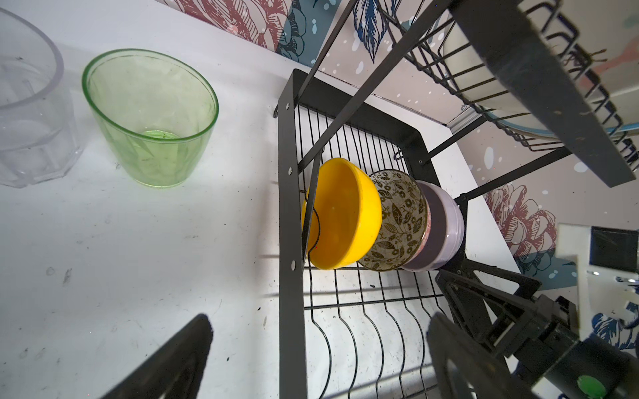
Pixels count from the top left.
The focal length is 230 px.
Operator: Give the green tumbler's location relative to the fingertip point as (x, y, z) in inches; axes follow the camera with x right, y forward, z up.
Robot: (-6.2, 4.7, 5.3)
